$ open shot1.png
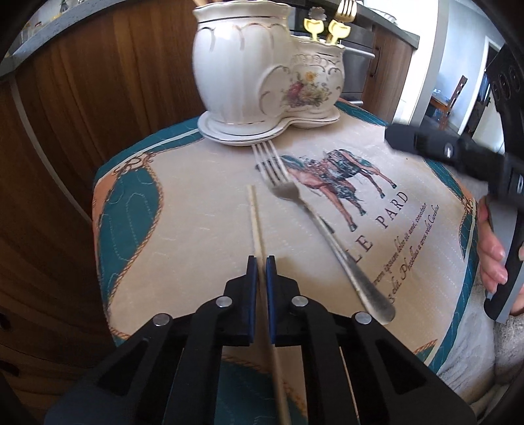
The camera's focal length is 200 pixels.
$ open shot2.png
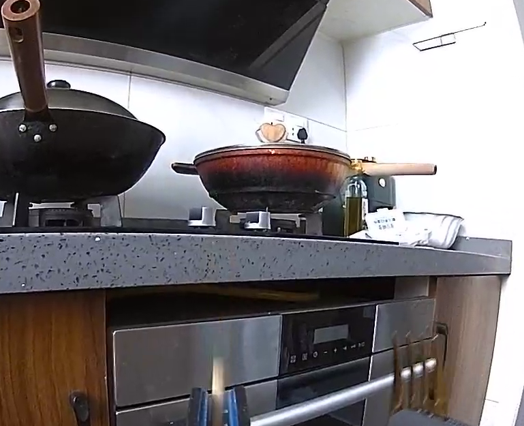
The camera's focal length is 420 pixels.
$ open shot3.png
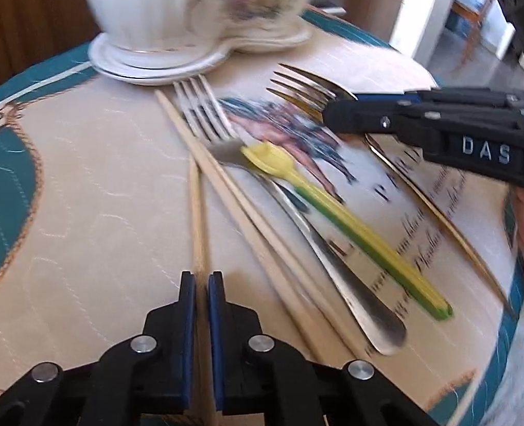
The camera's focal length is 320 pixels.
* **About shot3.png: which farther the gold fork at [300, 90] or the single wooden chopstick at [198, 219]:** gold fork
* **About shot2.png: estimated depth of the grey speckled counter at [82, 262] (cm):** 29.5
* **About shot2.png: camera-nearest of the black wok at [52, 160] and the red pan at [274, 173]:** black wok
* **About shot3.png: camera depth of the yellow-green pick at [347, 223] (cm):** 15.4
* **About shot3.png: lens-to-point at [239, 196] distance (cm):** 15.7
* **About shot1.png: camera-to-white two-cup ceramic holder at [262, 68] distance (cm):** 12.9
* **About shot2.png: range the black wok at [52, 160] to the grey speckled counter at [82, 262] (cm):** 25.8
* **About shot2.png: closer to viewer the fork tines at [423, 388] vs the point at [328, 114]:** fork tines at [423, 388]
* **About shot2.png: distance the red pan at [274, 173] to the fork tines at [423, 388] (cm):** 48.5
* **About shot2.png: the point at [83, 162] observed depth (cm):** 52.4
